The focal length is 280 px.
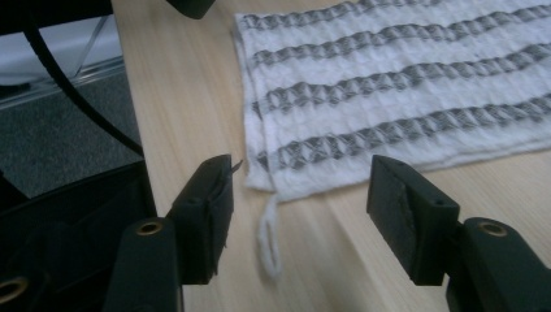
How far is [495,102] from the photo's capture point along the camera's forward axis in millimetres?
160

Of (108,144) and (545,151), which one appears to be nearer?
(545,151)

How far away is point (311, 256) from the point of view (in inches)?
4.62

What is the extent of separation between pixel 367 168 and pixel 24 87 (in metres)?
1.299

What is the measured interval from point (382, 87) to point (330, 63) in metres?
0.036

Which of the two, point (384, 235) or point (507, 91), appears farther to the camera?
point (507, 91)

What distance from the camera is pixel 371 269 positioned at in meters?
0.114

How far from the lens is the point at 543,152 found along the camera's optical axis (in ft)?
0.467

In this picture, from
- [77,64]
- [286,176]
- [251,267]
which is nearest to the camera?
[251,267]

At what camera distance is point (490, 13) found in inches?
7.99

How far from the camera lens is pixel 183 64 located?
178 mm

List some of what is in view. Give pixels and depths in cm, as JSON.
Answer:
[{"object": "towel", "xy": [404, 85], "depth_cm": 16.8}]

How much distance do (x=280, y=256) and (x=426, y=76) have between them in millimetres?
140

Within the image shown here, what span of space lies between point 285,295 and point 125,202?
229 millimetres

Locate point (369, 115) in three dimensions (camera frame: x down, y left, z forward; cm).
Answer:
(-2.3, -5.3, 15.6)

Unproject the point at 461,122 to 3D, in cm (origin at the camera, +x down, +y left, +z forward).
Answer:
(-1.9, -10.2, 15.3)

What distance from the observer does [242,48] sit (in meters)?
0.184

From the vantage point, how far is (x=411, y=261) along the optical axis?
7.4cm
